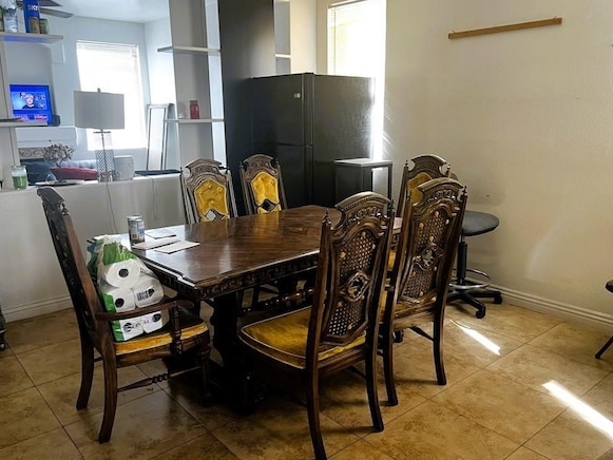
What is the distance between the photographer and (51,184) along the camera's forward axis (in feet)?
12.4

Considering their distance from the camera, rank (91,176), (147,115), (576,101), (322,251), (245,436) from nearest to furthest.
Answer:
(322,251)
(245,436)
(576,101)
(91,176)
(147,115)

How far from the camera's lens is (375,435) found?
7.28 feet

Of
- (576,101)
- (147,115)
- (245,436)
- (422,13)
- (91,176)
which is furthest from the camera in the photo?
(147,115)

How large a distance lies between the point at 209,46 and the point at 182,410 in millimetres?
3516

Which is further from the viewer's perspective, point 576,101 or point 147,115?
point 147,115

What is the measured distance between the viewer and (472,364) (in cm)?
286

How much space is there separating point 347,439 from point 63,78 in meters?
6.90

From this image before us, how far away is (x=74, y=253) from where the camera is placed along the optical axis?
6.49 feet

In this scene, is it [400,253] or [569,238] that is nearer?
[400,253]

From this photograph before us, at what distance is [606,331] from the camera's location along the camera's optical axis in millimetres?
3246

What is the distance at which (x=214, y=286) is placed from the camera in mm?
2047

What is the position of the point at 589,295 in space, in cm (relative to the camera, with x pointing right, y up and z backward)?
(190, -44, -335)

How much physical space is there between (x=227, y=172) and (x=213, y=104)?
1.52m

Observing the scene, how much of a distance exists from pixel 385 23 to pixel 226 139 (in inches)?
67.9

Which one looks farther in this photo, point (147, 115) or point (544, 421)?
point (147, 115)

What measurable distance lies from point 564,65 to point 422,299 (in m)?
1.95

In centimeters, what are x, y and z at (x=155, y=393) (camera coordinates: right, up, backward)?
(-78, -84, -260)

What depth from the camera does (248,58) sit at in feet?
14.7

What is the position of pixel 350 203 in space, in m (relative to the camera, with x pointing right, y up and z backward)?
(0.16, 0.10, -1.83)

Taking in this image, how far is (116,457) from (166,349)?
1.54 feet

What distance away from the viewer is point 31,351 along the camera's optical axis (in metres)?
3.06

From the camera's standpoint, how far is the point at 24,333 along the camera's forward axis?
332 cm
